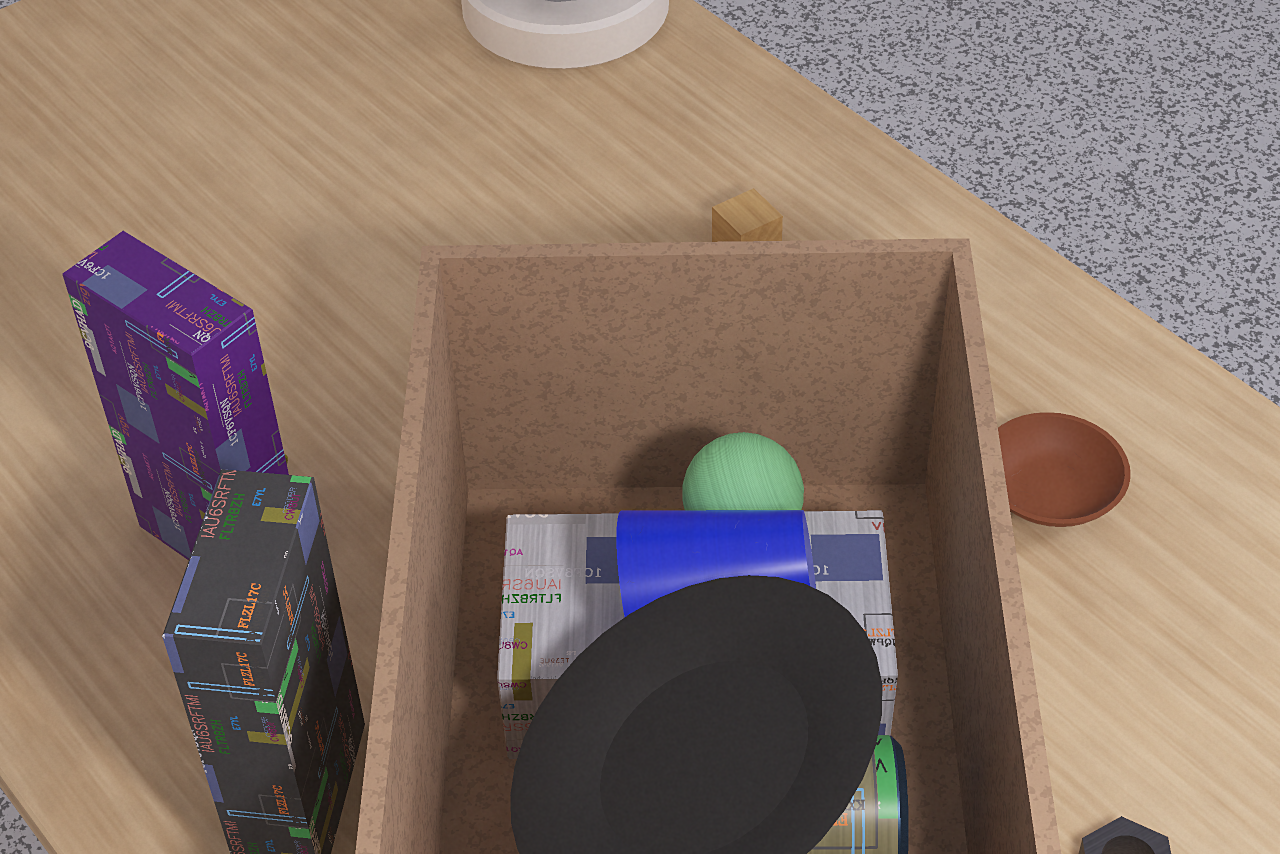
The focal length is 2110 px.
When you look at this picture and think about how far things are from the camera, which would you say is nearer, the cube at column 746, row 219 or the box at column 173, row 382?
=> the box
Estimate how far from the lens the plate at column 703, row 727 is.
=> ~0.867 meters
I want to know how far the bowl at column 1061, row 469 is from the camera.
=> ~1.122 meters
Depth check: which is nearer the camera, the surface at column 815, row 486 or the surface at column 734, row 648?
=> the surface at column 734, row 648
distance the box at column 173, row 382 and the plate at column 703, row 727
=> ~0.299 meters
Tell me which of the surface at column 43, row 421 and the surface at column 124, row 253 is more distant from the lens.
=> the surface at column 43, row 421
